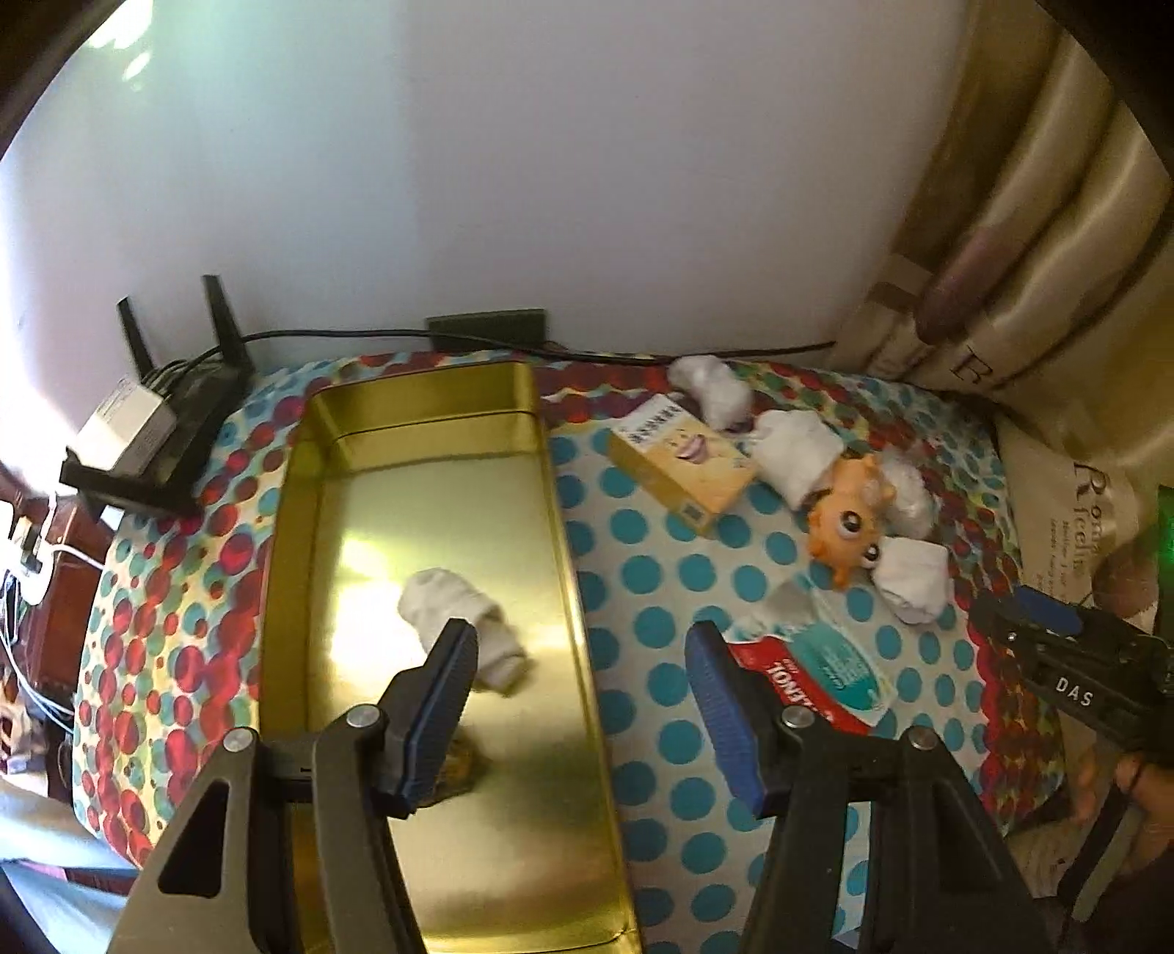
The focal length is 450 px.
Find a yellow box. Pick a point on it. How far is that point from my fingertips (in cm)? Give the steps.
Where the fingertips would meet: pixel (579, 618), depth: about 13.1 cm
Yellow box: pixel (679, 463), depth: about 27.6 cm
Ahead = object depth - fingertip depth = 27.6 - 13.1 = 14.5 cm
Right of the fingertips: about 6.2 cm
Down from the fingertips: about -5.8 cm
Total distance = sqrt(ahead^2 + right^2 + down^2) = sqrt(14.5^2 + 6.2^2 + (-5.8)^2) = 16.8 cm
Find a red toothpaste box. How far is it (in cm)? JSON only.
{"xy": [822, 676], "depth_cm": 20.6}
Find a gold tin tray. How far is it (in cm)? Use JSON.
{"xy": [441, 390], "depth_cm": 29.2}
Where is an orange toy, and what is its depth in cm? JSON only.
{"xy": [844, 522], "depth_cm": 24.1}
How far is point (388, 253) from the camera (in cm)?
30.0
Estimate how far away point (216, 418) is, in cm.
28.4
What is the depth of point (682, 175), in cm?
26.5
